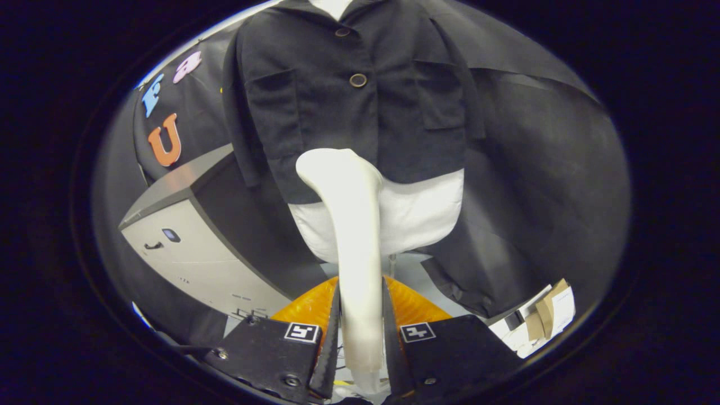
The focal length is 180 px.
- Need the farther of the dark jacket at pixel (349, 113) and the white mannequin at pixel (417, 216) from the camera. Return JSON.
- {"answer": "white mannequin"}
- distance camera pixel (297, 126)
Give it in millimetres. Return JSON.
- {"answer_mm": 213}
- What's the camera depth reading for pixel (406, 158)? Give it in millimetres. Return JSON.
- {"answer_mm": 270}
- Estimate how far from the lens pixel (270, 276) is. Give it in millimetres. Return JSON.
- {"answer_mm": 320}
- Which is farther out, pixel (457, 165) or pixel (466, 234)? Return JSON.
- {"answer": "pixel (466, 234)"}
